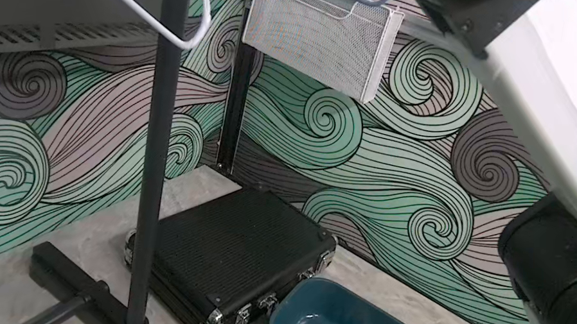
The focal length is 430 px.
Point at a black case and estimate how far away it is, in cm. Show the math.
Position in the image: (236, 249)
Edges: (195, 206), (275, 303)
Apparent size = √((275 − 195)² + (303 − 206)²) = 126 px
Actual size ≈ 20.8 cm
Depth = focal length × actual size ÷ apparent size = 430 × 20.8 ÷ 126 = 71.0 cm
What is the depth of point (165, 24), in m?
0.379
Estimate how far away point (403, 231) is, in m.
0.876
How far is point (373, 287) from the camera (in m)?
0.784
